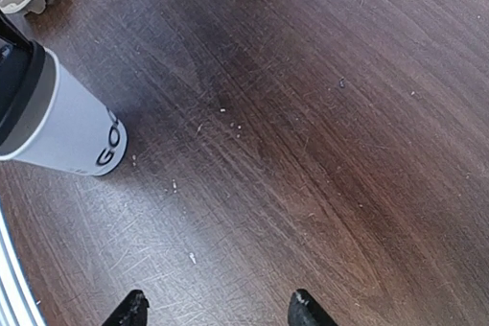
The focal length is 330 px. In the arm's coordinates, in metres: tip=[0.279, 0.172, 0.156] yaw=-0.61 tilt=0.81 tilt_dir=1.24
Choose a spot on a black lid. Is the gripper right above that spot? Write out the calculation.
Black lid: pixel (4, 88)
Spot straight below the gripper: (273, 273)
Error right in the image ≈ -0.138 m
Error up in the image ≈ 0.107 m
Image right, in the arm's axes = (cos(yaw), sin(yaw)) = (cos(-0.61), sin(-0.61)) = (0.820, -0.573)
Image up, in the arm's axes = (-sin(yaw), cos(yaw)) = (0.573, 0.820)
Move = error right * image right + error up * image up = -0.138 * (0.820, -0.573) + 0.107 * (0.573, 0.820) = (-0.052, 0.167) m
New position = tip + move = (0.279, 0.172) + (-0.052, 0.167) = (0.227, 0.339) m
Length of the move = sqrt((-0.052)^2 + 0.167^2) = 0.175 m
Lined up (within 0.02 m)? 0.175 >= 0.02, so no
